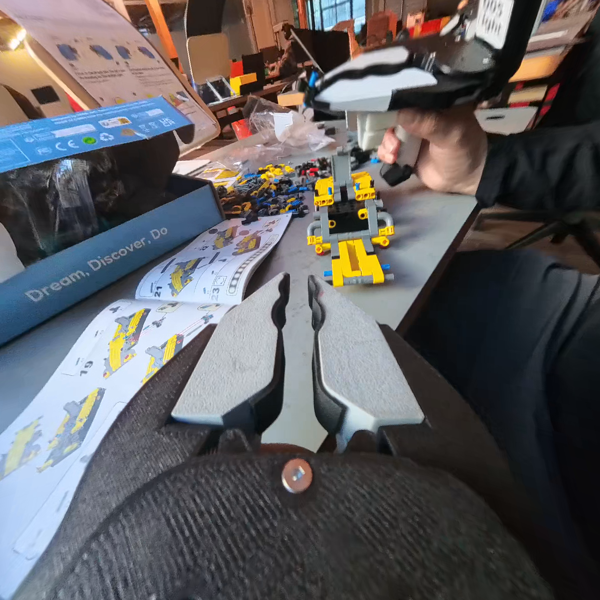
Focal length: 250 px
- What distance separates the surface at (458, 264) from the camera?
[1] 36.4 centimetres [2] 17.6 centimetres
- 1
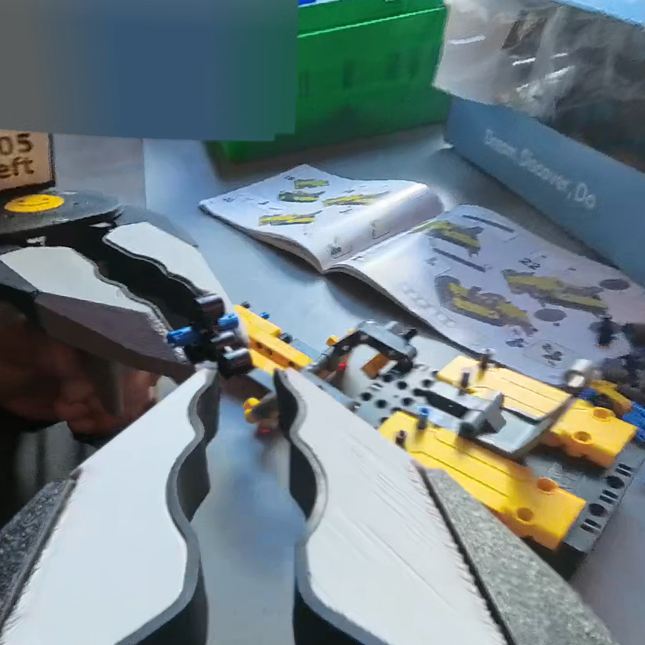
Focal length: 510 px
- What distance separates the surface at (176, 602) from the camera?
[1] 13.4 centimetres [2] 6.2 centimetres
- 2
